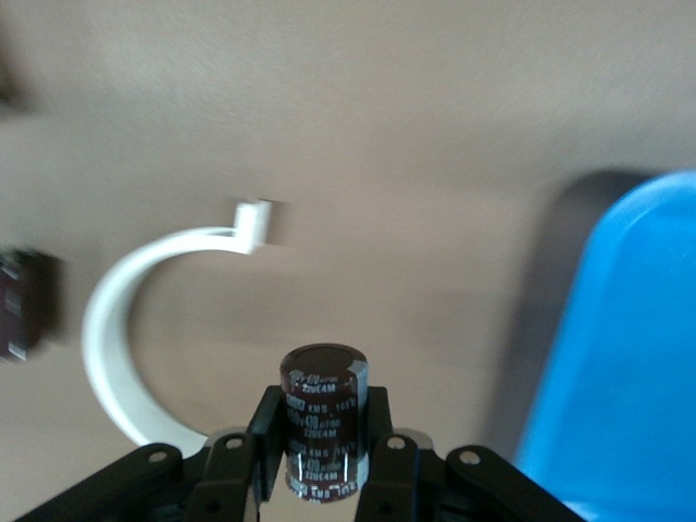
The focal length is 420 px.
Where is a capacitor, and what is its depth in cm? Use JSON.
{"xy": [322, 375], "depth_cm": 13.2}
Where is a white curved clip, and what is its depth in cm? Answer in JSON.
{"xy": [120, 388], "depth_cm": 25.8}
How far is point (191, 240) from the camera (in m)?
0.215
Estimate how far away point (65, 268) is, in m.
0.253
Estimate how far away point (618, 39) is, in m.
0.191
